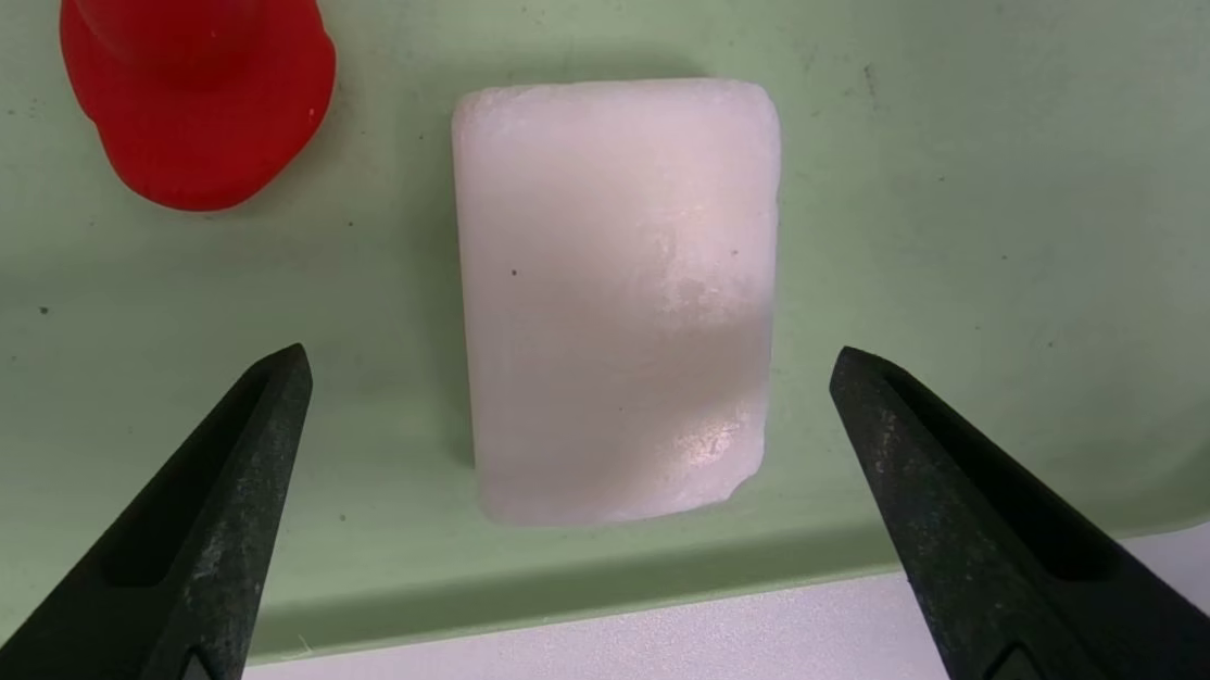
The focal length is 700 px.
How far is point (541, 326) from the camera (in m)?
0.13
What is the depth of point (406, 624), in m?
0.17
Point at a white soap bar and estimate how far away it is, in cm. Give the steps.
Position in the image: (615, 293)
Opposite edges: (613, 81), (635, 521)
Size in the image = √((635 - 613)² + (521 - 81)²) = 441 px
Real size ≈ 8.4 cm
Distance = focal length × real size / size in the image = 700 × 8.4 / 441 = 13.3 cm
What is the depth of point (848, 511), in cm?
17.9
